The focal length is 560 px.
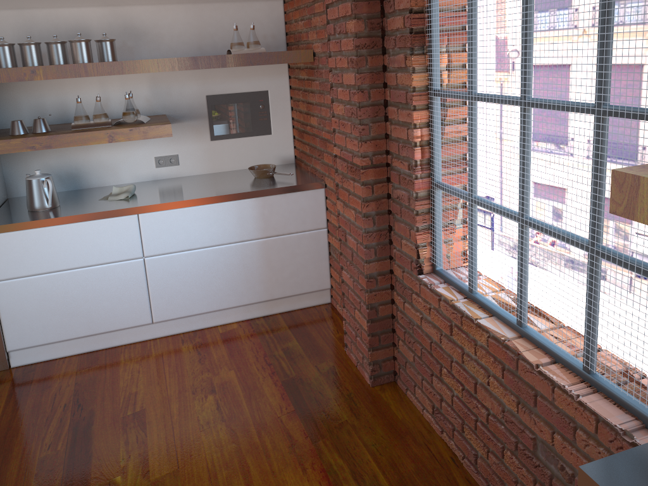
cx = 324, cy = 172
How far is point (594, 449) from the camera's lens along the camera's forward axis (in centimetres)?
155

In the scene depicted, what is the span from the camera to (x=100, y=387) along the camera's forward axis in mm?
3003

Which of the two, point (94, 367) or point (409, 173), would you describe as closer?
point (409, 173)

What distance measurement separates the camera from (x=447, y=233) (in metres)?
2.49

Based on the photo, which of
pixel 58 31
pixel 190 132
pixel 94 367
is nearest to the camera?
pixel 94 367

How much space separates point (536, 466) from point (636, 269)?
2.67 feet

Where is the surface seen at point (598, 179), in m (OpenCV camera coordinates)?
(0.75, 0.02, 1.52)

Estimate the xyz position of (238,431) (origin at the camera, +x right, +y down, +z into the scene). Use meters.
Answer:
(-0.40, 1.20, 2.59)

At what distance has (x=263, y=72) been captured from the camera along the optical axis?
13.4ft

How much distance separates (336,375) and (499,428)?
3.75 feet

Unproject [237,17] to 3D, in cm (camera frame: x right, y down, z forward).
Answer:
(-61, -111, 396)

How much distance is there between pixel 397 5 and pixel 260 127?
2.02 metres

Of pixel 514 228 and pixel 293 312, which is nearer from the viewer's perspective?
pixel 293 312

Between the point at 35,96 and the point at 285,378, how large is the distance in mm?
2417

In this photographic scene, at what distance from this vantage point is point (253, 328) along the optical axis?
354 cm

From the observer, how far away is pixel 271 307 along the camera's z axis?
12.1 ft

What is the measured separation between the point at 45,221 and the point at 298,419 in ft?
5.83

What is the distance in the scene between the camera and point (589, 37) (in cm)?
537

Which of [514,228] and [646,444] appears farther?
[514,228]

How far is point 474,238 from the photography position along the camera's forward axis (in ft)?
7.14

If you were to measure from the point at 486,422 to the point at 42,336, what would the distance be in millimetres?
2544

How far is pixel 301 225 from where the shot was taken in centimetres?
364

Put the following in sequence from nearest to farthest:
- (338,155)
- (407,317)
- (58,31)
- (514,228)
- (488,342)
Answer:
(488,342) < (407,317) < (338,155) < (58,31) < (514,228)
